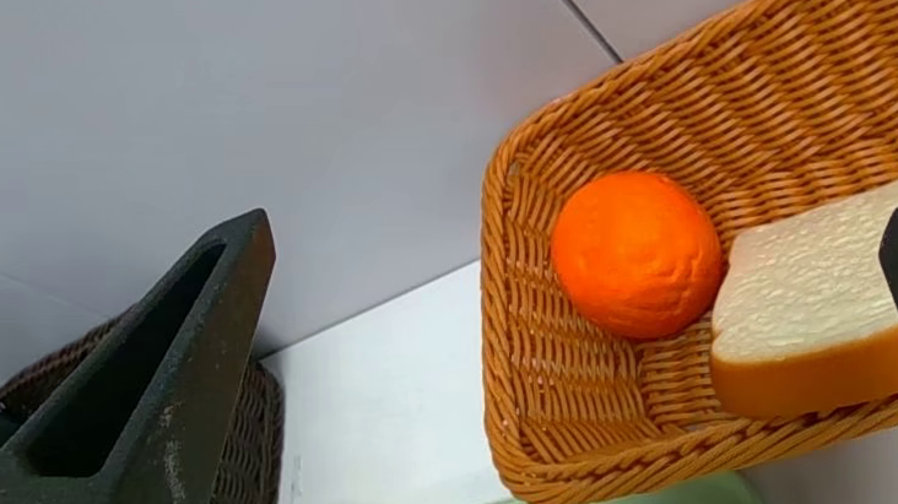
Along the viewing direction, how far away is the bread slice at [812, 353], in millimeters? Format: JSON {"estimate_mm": 242}
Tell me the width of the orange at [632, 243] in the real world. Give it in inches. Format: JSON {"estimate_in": 2.8}
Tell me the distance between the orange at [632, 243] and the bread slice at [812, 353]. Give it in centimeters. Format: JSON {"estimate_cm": 11.1}
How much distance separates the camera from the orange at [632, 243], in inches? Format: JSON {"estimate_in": 13.4}
